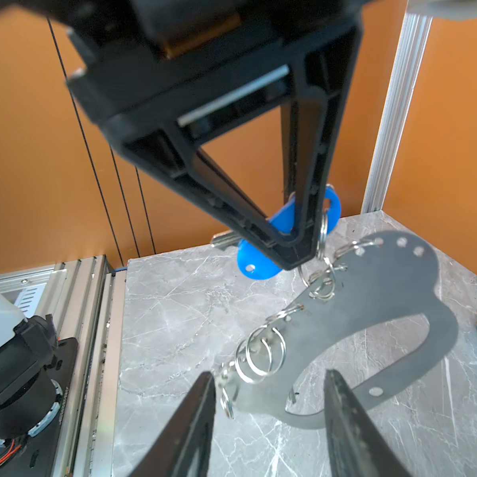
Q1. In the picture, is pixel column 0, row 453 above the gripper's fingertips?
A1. no

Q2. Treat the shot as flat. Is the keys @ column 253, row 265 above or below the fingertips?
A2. above

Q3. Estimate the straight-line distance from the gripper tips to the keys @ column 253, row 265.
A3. 1.6 in

